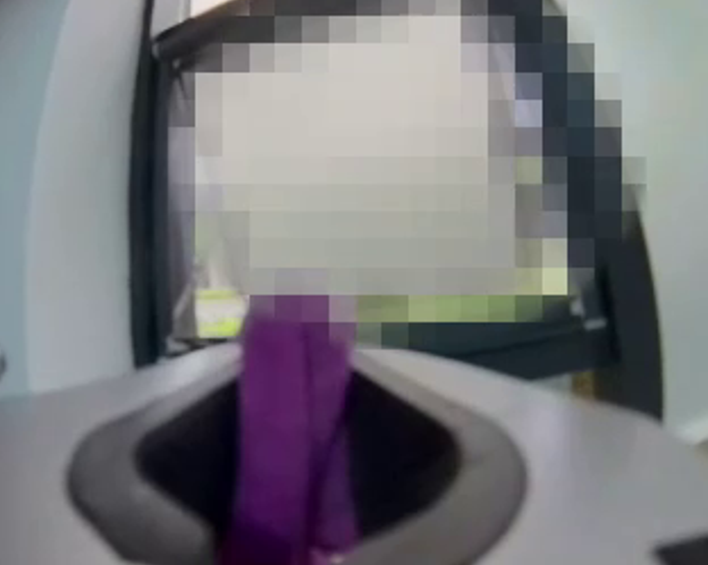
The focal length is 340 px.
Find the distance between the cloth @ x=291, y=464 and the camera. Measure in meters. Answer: 0.093 meters
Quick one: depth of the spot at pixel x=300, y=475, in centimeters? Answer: 9.4 centimeters
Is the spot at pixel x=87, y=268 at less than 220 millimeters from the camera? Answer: nope
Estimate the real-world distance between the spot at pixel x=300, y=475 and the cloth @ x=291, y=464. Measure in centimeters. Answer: 0.5 centimeters
